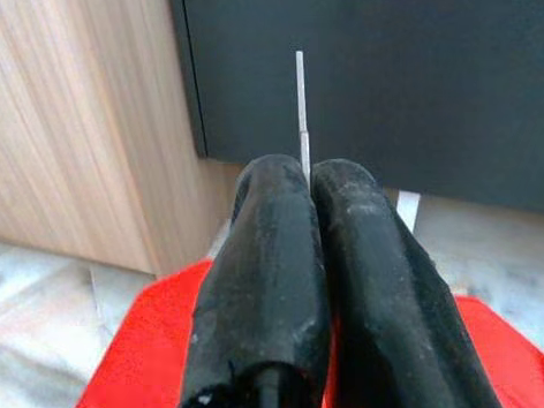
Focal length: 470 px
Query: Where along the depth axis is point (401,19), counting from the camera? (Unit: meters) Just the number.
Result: 0.526
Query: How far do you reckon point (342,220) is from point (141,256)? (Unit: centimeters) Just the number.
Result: 69.5
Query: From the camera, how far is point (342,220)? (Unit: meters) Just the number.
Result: 0.070
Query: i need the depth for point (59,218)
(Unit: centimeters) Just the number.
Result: 73.0
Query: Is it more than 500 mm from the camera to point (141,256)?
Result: Yes
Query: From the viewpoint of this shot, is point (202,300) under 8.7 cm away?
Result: Yes
